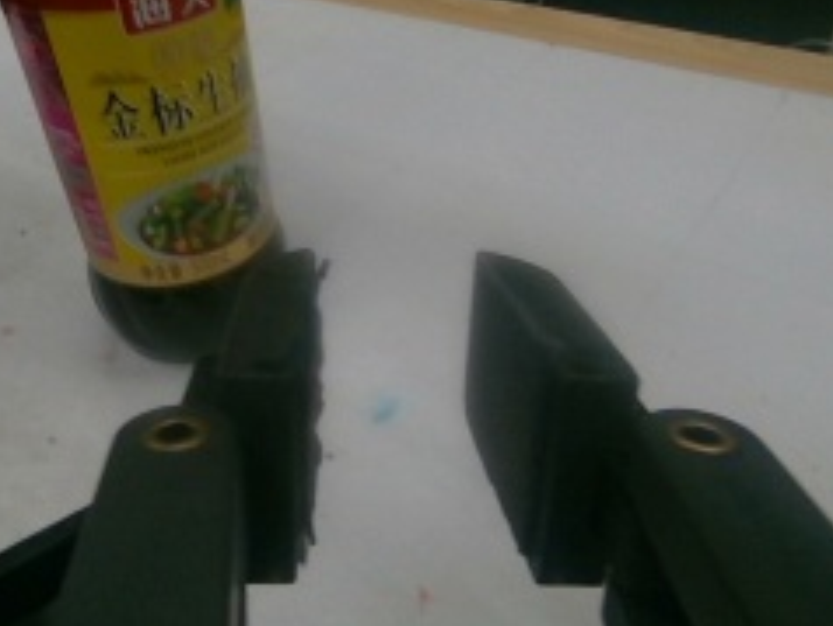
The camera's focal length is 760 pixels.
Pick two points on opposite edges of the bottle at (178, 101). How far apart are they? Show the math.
Actual size ~ 5.6 cm
Opposite edges: (42, 124), (253, 89)
Size in pixels = sqrt((253 - 42)**2 + (124 - 89)**2) = 214 px
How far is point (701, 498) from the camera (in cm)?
6.2
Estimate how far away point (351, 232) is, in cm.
29.8
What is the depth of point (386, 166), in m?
0.33
